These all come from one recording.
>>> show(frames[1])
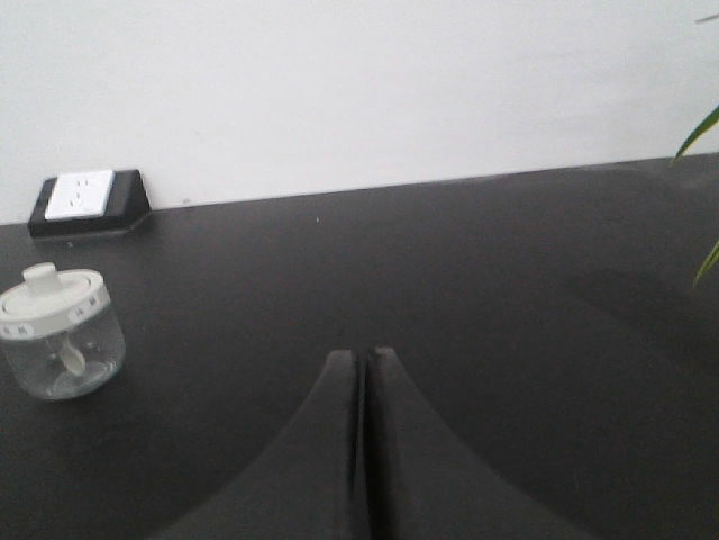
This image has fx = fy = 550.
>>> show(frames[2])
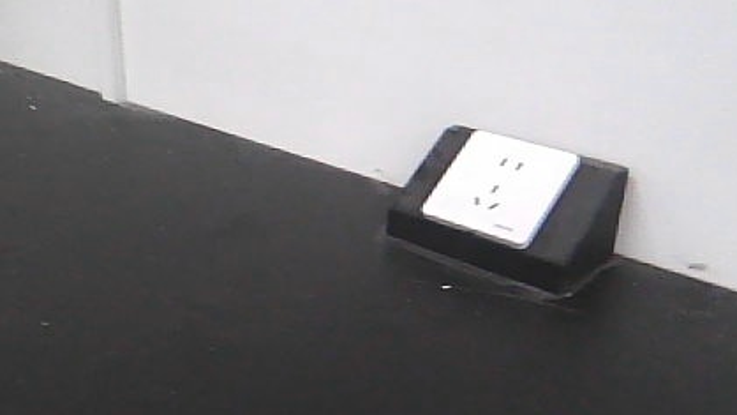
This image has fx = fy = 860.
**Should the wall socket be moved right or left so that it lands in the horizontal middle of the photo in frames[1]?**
Right.

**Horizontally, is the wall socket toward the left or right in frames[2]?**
Right.

